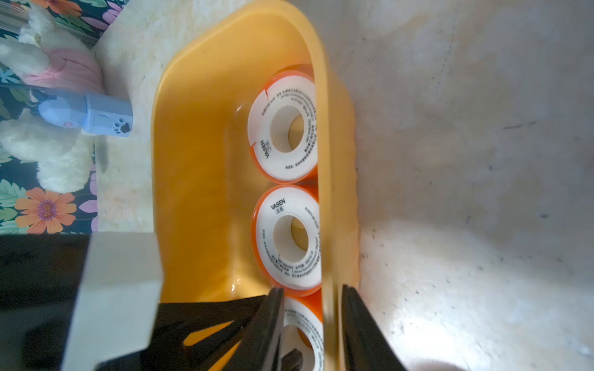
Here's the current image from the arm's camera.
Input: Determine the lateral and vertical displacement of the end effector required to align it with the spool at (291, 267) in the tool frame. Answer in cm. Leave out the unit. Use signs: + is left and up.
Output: [+0.9, -2.5]
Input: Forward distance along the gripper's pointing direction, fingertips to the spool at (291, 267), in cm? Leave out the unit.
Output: 4.0
